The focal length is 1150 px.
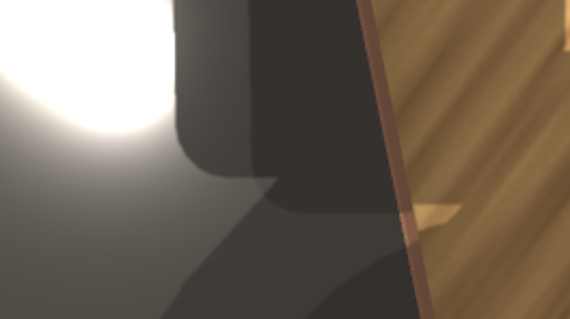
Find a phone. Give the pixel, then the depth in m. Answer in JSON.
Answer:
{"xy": [126, 248], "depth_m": 0.142}

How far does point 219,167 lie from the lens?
141 millimetres

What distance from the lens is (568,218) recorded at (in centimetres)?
15.3

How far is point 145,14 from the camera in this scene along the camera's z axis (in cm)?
13.9

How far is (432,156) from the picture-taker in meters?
0.151

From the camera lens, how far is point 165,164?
0.141 metres
